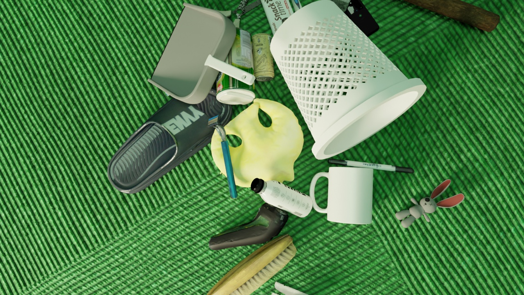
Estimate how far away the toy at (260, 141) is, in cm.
66.3
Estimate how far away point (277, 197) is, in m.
0.620
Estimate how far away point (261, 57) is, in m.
0.672
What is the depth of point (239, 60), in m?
0.628
